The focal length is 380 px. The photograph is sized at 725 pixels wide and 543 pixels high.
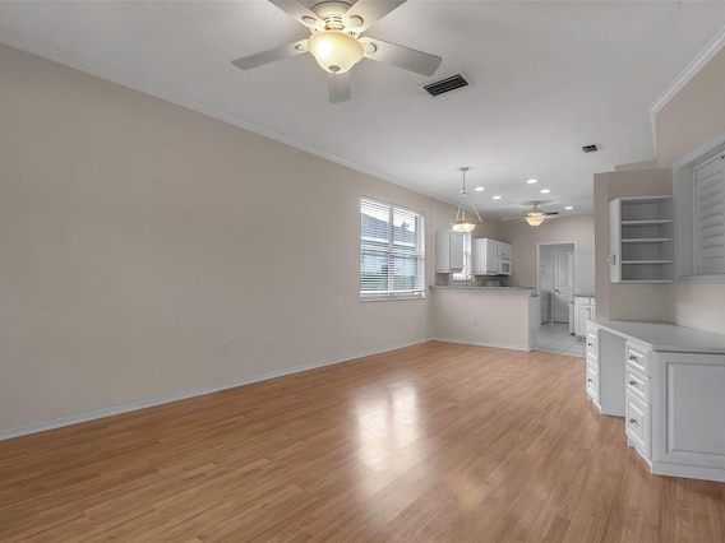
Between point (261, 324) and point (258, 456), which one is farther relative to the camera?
point (261, 324)

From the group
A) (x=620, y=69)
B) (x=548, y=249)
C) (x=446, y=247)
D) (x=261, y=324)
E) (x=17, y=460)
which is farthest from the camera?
(x=548, y=249)

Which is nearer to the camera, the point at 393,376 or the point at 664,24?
the point at 664,24

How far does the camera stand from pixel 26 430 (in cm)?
290

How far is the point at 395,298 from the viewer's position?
21.7 feet

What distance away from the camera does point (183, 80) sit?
3.43 meters

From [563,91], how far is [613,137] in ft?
5.19

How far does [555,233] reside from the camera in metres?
10.1

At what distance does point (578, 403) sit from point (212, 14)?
4.53 meters

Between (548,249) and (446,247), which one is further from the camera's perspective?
(548,249)

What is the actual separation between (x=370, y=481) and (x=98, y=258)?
2.88 m

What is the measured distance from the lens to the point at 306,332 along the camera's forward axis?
16.6 ft

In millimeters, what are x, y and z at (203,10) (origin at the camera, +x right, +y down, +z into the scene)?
(-1050, -1727, 2508)

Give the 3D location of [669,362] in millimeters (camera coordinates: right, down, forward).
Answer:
(1890, 562, 2300)

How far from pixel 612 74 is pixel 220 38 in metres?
3.19

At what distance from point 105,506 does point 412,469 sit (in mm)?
1726

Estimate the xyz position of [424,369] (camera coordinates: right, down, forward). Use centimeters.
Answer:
(85, 134, 515)

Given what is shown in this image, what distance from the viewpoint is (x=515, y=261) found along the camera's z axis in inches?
420

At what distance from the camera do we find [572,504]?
2007 millimetres

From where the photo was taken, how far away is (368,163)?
5.78m

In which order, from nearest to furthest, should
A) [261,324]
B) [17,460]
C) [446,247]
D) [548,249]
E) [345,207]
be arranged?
[17,460] < [261,324] < [345,207] < [446,247] < [548,249]

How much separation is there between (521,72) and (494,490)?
10.4 feet

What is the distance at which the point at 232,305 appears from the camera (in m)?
4.24
